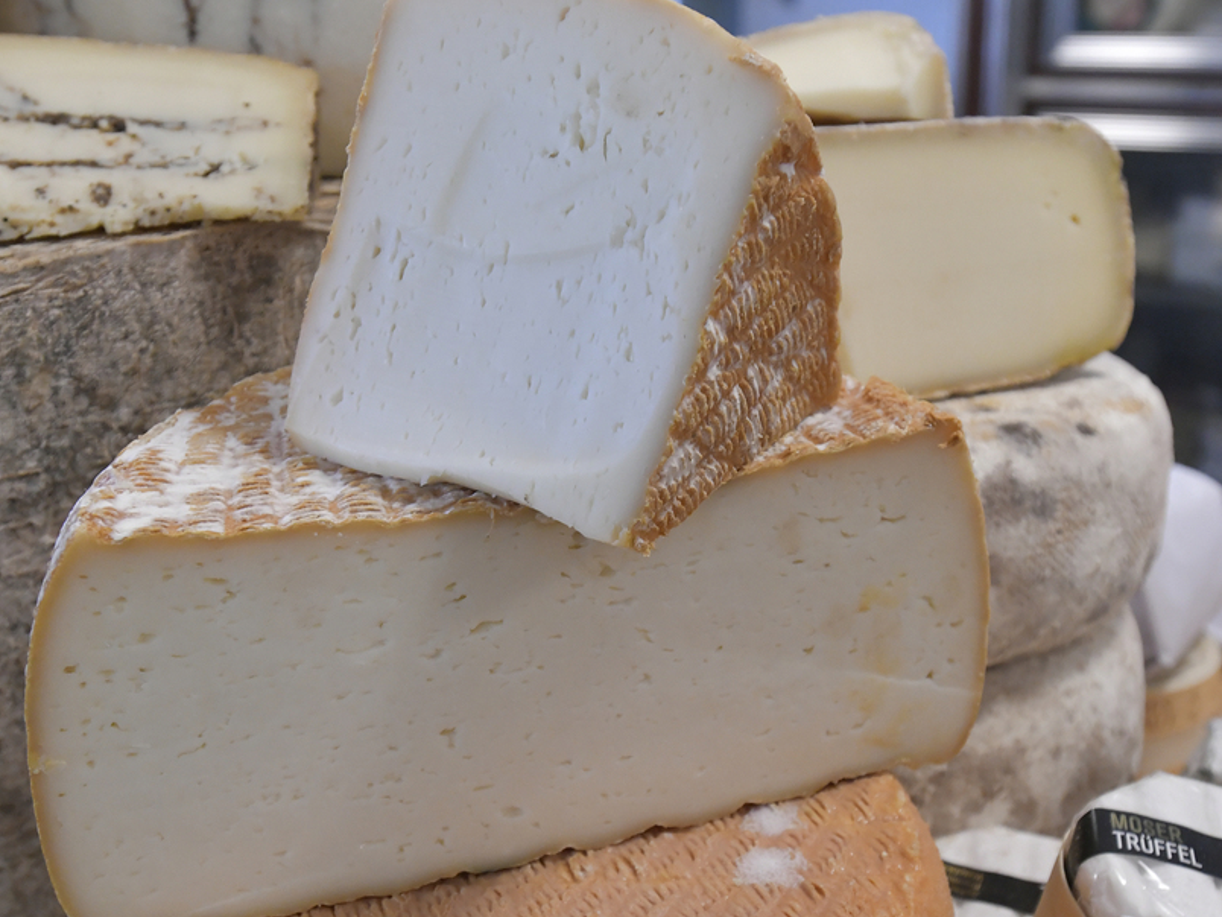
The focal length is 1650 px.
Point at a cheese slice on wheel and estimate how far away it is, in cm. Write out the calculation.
Location: (473, 663)
Edge pixels: (29, 724), (979, 587)
Size in the image = √((979 − 29)² + (724 − 587)²) = 960 px
True size ≈ 24.0 cm
Distance = focal length × true size / size in the image = 1650 × 24.0 / 960 = 41.2 cm
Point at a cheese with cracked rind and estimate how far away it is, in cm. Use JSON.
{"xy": [569, 253], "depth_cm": 40.0}
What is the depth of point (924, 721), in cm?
47.0
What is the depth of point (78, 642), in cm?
37.4
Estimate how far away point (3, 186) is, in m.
0.46
